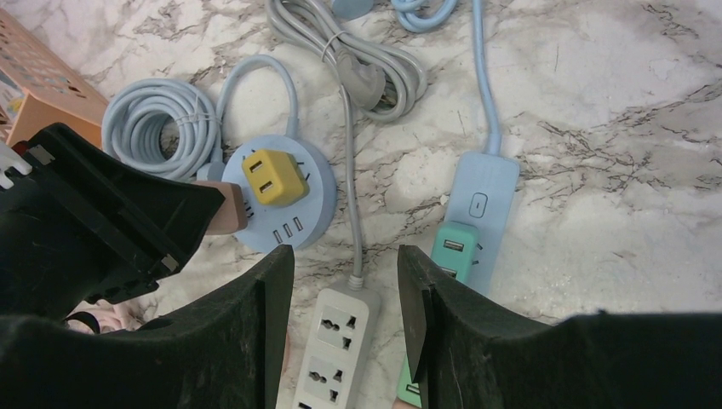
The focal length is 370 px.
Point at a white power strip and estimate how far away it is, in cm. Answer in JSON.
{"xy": [346, 307], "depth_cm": 30.8}
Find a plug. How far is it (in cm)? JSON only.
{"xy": [279, 187], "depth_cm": 27.9}
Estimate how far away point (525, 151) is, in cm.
28.8
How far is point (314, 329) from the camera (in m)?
0.319
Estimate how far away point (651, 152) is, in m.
0.261
